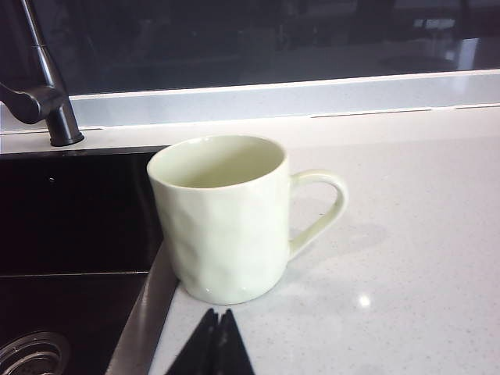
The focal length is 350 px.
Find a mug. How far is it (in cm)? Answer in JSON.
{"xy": [223, 226], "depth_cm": 20.5}
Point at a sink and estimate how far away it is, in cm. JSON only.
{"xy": [69, 219], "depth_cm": 51.3}
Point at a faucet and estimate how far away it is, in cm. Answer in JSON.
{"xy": [47, 94], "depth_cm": 49.9}
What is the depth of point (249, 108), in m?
0.588
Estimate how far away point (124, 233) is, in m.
0.524
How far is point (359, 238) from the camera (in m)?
0.292
